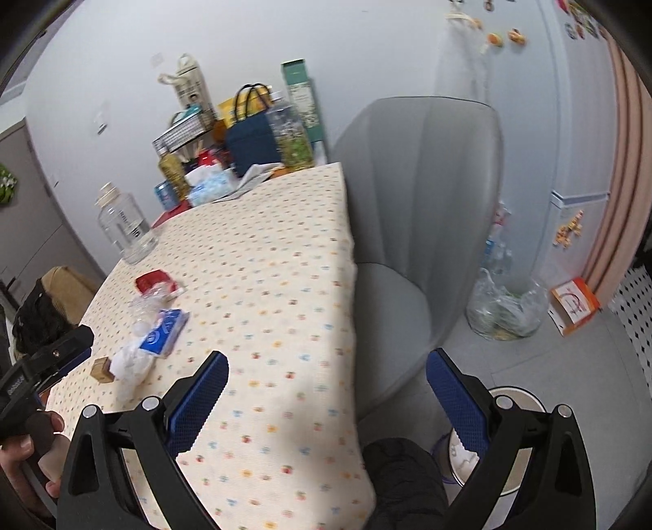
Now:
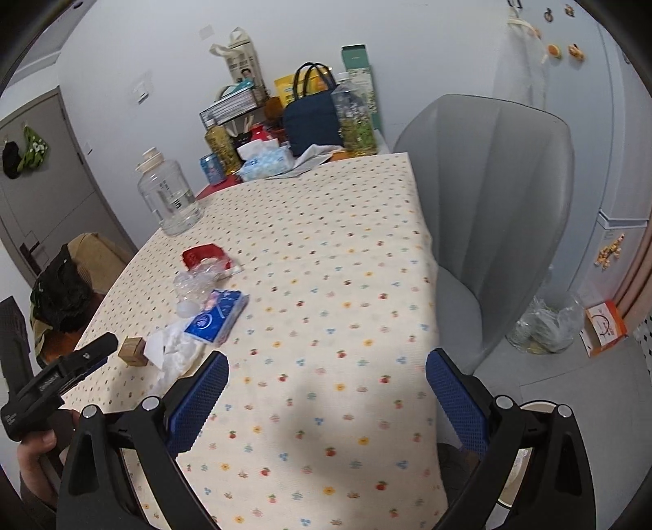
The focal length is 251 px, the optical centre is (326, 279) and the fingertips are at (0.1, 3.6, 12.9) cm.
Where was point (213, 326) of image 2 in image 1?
[159, 341]
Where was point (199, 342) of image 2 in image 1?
[151, 356]
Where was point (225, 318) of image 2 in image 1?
[169, 333]
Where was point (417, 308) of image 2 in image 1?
[323, 309]
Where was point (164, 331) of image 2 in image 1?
[124, 349]
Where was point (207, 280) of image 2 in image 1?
[155, 302]
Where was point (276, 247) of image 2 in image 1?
[213, 267]
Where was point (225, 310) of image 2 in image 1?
[169, 326]
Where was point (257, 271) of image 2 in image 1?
[197, 291]
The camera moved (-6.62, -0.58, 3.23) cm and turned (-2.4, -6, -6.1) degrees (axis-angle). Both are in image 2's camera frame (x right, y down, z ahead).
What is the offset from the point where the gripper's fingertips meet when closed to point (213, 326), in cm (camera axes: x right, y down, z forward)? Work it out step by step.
Match in image 1: (159, 341)
Lens distortion: too large to triangulate
Estimated depth ≈ 25.3 cm
Right of the camera ≈ -12.4 cm
Down from the camera ≈ 5.2 cm
Offset = (right, down, depth) - fingertips = (-12.4, 5.2, 25.3) - (0.1, 3.6, 12.9) = (-12.5, 1.6, 12.4) cm
Would closing now pinch that exact spot? no
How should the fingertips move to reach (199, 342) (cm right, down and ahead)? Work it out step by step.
Match in image 1: (151, 356)
Lens distortion: too large to triangulate
Estimated depth ≈ 25.6 cm
Right of the camera ≈ -14.6 cm
Down from the camera ≈ 7.2 cm
Offset = (right, down, depth) - fingertips = (-14.6, 7.2, 25.6) - (0.1, 3.6, 12.9) = (-14.7, 3.6, 12.7) cm
Would closing now pinch that exact spot? no
